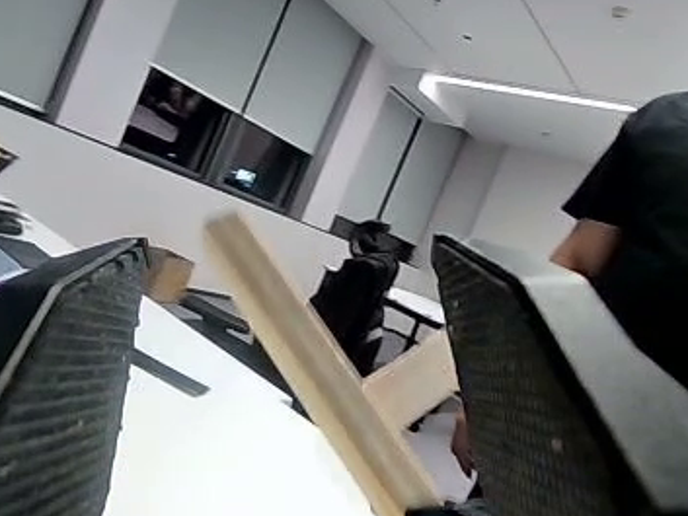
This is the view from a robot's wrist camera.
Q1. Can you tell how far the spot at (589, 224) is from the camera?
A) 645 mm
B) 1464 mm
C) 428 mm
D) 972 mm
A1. D

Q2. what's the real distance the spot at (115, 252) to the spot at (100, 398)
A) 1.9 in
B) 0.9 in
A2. B

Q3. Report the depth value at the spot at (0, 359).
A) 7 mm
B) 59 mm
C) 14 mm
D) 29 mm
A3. B

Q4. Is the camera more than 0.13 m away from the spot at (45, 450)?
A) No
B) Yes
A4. A

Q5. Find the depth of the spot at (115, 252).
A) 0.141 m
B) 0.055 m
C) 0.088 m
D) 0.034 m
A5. C

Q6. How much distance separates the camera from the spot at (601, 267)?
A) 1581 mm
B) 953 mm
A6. B

